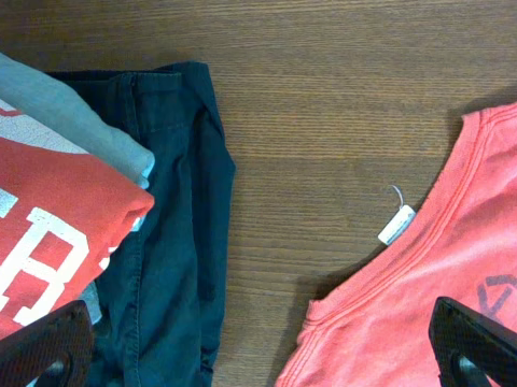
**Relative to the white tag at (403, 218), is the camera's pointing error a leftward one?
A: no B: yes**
B

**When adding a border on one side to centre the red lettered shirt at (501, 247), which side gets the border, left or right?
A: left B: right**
B

